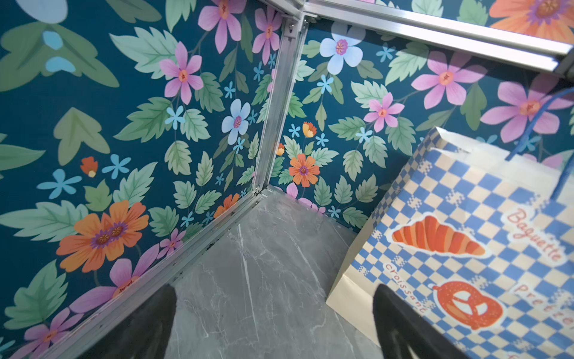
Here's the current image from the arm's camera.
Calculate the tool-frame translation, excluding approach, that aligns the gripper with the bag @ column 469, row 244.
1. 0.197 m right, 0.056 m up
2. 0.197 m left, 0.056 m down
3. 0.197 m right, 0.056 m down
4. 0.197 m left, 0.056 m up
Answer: 3. 0.197 m right, 0.056 m down
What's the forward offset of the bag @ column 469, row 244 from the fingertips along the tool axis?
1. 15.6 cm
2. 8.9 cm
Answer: 2. 8.9 cm
